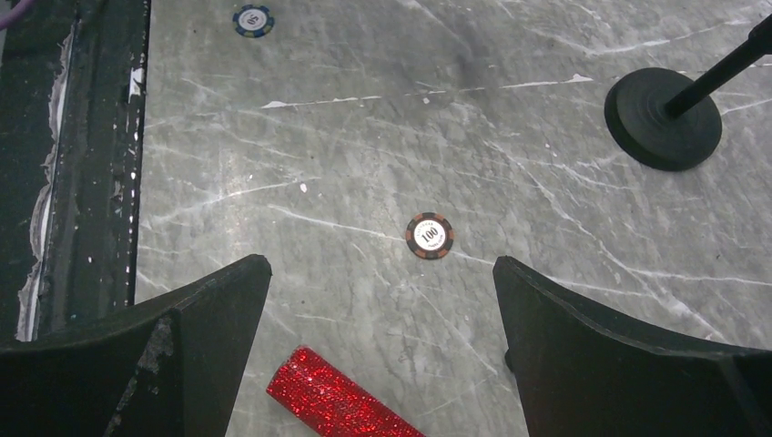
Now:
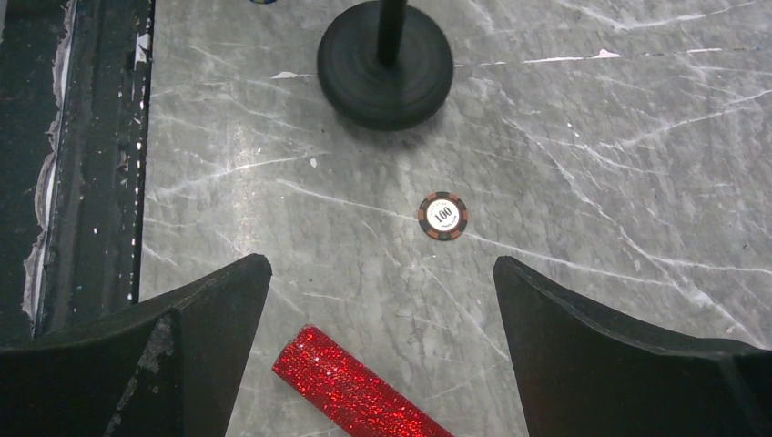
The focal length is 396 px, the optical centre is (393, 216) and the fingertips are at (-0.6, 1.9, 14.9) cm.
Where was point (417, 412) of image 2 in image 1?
[410, 429]
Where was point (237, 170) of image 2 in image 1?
[229, 197]
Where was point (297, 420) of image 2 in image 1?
out of view
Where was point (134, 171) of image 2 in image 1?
[128, 200]
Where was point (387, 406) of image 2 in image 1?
[380, 424]
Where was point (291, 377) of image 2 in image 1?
[285, 398]
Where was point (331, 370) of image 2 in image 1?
[325, 389]
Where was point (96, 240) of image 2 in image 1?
[90, 269]
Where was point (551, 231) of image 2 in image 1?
[534, 248]
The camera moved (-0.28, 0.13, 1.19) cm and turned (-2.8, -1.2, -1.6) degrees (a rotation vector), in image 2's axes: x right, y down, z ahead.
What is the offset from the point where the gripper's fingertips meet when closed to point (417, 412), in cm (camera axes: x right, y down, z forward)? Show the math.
Same point in image 1: (410, 429)
Lens distortion: small
With the camera's turn undone = (410, 429) rotated by (2.8, 1.2, 1.6) degrees = (412, 405)
Disparity in y = 405 - 412 = -7 px, too small to triangulate
Depth by eye ~ 25.3 cm
Right of the camera = (x - centre x) * depth / focal length = (417 - 393) * 25.3 / 396 = 1.5 cm
Down from the camera = (y - centre y) * depth / focal length = (412 - 216) * 25.3 / 396 = 12.5 cm
From the fingertips = (right, down, depth) - fingertips = (1.5, 12.5, 25.3) - (-0.6, 1.9, 14.9) = (2.1, 10.6, 10.4) cm
Between the fingers? no
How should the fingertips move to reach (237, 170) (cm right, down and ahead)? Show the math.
Same point in image 1: (229, 197)
Lens distortion: small
With the camera's turn undone = (229, 197) rotated by (2.8, 1.2, 1.6) degrees = (239, 173)
Disparity in y = 173 - 170 = 3 px, too small to triangulate
Depth by eye ~ 31.9 cm
Right of the camera = (x - centre x) * depth / focal length = (237 - 393) * 31.9 / 396 = -12.6 cm
Down from the camera = (y - centre y) * depth / focal length = (170 - 216) * 31.9 / 396 = -3.7 cm
From the fingertips = (right, down, depth) - fingertips = (-12.6, -3.7, 31.9) - (-0.6, 1.9, 14.9) = (-12.0, -5.6, 17.0) cm
Between the fingers? no
